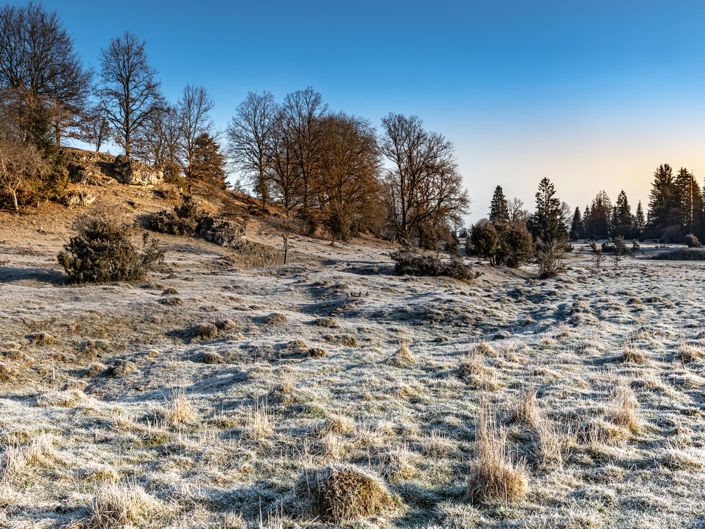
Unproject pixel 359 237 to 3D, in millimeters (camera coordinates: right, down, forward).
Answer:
(633, -2973, 44954)

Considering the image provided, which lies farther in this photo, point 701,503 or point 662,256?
point 662,256

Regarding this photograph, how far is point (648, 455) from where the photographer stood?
453cm

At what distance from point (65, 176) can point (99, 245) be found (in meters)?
17.5

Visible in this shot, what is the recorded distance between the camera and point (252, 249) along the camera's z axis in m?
28.9

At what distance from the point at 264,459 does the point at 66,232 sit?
2749cm

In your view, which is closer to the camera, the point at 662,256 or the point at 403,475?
the point at 403,475

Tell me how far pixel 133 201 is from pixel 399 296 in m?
25.6

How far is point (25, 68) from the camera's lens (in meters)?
33.0

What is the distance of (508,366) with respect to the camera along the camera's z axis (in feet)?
27.6

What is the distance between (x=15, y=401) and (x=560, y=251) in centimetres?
3063

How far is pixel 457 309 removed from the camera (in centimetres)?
1452

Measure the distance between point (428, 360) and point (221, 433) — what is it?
5062 mm

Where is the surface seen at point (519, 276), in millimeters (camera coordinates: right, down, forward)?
(10841, 763, 28035)

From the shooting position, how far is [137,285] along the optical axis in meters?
15.3

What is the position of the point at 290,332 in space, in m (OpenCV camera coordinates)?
(-1.79, 1.94, 11.53)

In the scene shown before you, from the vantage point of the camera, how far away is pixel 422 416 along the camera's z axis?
5842mm

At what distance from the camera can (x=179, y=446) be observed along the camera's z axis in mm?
4680

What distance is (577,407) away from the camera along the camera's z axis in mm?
5844

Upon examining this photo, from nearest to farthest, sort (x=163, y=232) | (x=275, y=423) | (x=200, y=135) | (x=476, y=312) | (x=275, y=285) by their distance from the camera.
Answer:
1. (x=275, y=423)
2. (x=476, y=312)
3. (x=275, y=285)
4. (x=163, y=232)
5. (x=200, y=135)

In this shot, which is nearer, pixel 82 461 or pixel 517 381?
pixel 82 461

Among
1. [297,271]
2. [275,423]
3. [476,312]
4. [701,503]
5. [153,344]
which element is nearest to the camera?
[701,503]

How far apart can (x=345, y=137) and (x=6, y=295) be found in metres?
39.6
